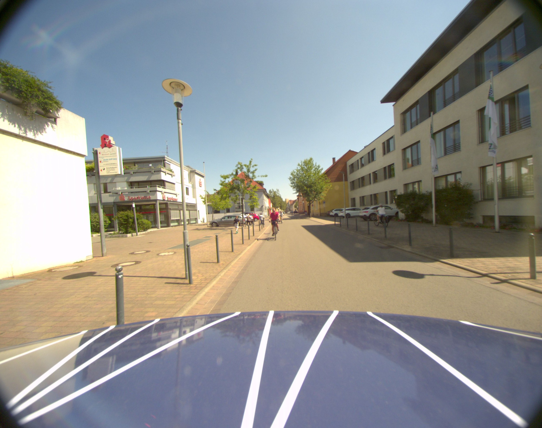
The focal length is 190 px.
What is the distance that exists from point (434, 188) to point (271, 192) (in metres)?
39.3

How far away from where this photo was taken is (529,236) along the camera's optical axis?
25.5ft

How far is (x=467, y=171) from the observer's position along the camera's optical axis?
461 inches

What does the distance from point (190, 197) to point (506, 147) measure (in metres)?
33.2

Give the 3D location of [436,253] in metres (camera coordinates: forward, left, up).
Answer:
(6.66, -5.78, -1.30)

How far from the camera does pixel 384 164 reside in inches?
1003

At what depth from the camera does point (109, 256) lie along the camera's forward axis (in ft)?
27.4

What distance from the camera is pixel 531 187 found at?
360 inches

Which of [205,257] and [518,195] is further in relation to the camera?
[518,195]

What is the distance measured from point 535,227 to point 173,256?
16.2 metres

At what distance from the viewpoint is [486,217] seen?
10.8 metres

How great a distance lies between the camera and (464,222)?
1201 centimetres

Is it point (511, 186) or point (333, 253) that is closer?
point (333, 253)

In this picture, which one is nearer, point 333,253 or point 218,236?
point 333,253

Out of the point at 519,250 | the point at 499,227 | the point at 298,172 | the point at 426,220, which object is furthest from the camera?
the point at 298,172

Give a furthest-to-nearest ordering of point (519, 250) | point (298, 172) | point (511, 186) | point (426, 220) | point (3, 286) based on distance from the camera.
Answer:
1. point (298, 172)
2. point (426, 220)
3. point (511, 186)
4. point (519, 250)
5. point (3, 286)

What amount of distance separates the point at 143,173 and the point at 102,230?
19.7 meters

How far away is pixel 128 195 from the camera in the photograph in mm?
22050

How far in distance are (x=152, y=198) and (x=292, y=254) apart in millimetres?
20837

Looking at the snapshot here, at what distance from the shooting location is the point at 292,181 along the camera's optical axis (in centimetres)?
4127

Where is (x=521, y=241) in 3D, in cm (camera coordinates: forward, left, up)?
(718, -941, -96)

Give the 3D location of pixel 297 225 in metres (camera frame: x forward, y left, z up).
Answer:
(21.26, -2.84, -1.06)

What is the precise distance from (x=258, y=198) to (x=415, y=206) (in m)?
29.2
